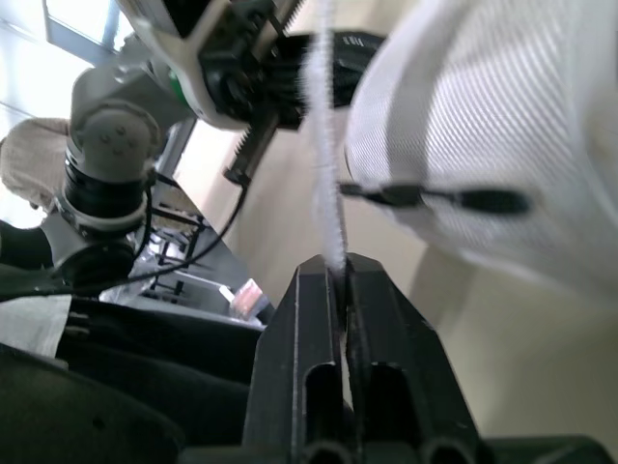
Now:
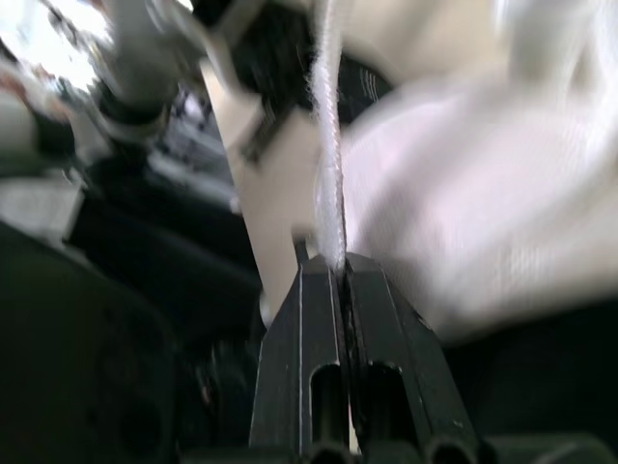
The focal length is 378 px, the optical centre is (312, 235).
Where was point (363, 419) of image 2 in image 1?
on the gripper
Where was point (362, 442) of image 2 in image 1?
on the gripper
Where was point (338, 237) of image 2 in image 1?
moved
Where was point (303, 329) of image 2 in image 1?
on the gripper
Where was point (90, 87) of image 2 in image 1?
[64, 186]
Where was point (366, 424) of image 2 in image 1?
on the gripper
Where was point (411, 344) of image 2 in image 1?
on the gripper
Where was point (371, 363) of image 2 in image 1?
on the gripper
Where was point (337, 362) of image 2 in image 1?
on the gripper
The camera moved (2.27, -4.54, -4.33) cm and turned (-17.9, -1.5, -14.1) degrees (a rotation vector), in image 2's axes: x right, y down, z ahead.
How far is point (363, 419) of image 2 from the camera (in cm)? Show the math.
Match in image 1: it moves with the camera, so can't triangulate
Estimated depth ≈ 6.2 cm
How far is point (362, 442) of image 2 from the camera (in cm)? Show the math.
Match in image 1: it moves with the camera, so can't triangulate
Estimated depth ≈ 5.8 cm
